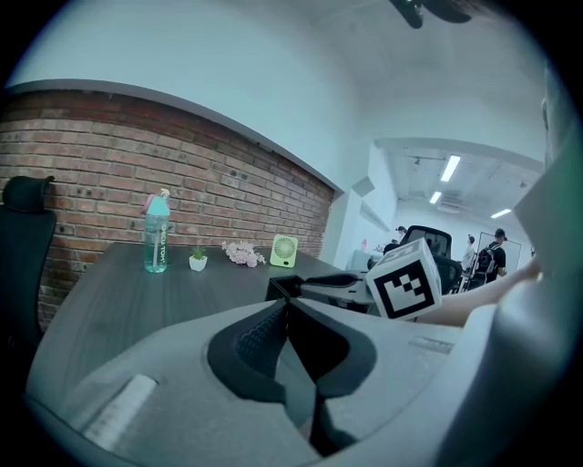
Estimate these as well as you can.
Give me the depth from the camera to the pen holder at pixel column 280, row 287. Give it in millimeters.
The depth is 294mm.

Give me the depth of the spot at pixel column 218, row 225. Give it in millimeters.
The depth is 739mm.

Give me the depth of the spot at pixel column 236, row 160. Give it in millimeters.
The depth is 719mm.

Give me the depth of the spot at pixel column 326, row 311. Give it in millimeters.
The depth is 87mm.

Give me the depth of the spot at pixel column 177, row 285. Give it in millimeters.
The depth is 330mm.

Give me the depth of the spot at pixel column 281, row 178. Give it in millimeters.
The depth is 972mm.

